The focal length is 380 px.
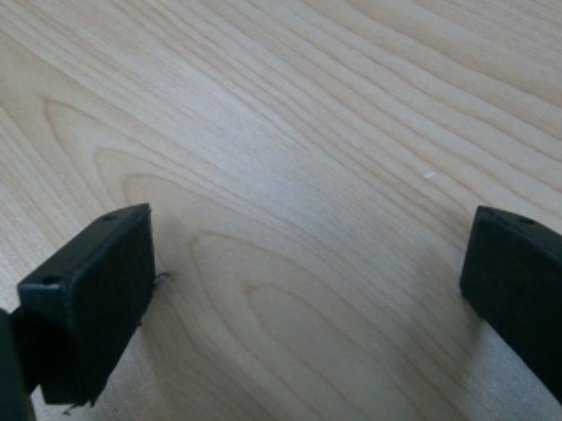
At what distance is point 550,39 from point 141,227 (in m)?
0.163

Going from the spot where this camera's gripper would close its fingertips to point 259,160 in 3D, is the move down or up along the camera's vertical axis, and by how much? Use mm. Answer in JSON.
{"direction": "up", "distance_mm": 22}

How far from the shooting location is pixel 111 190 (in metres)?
0.113

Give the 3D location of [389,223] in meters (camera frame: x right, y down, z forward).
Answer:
(0.031, 0.004, 0.111)

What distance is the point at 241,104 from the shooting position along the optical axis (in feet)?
0.426

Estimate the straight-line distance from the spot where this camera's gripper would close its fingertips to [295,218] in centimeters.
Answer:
0.5

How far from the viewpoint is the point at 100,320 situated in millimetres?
67

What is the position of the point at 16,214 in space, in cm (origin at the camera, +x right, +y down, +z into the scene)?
(-7.8, 0.1, 10.9)

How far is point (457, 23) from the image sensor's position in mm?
150

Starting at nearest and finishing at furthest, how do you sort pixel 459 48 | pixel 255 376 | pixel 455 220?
pixel 255 376 → pixel 455 220 → pixel 459 48

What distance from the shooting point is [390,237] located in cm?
10.9

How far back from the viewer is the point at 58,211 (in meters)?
0.110

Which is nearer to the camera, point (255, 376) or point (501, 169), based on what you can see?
point (255, 376)

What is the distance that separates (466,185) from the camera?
0.117 m

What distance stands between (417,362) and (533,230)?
0.136 ft

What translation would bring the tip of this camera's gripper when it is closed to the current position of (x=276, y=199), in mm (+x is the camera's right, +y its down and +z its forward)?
(-7, -10, 1)

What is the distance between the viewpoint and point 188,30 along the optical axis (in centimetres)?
14.6

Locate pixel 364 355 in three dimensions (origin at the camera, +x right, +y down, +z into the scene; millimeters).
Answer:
(20, 36, 94)

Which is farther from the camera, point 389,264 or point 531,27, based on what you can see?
point 531,27

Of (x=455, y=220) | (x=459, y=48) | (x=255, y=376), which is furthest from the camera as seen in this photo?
(x=459, y=48)

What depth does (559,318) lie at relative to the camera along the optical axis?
0.066 meters

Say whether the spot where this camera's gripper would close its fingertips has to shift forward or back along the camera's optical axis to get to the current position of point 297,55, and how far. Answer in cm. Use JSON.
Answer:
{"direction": "forward", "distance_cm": 2.8}

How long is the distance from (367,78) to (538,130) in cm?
5.8

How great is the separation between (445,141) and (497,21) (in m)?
0.067

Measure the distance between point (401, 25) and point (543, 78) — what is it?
54 mm

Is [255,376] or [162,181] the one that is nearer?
[255,376]
